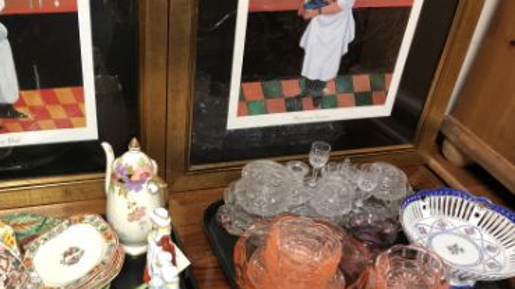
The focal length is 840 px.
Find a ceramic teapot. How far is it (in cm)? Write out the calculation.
Position in the image: (131, 196)
Edges: (130, 141), (136, 254)
Apparent size = √((136 − 130)² + (254 − 141)²) = 113 px
Actual size ≈ 17.5 cm
Depth = focal length × actual size / apparent size = 840 × 17.5 / 113 = 130.1 cm
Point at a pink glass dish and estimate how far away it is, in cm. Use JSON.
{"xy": [299, 288], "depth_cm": 126.1}
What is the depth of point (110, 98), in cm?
136.7
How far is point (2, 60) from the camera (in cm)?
127.5
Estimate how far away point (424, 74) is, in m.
1.506
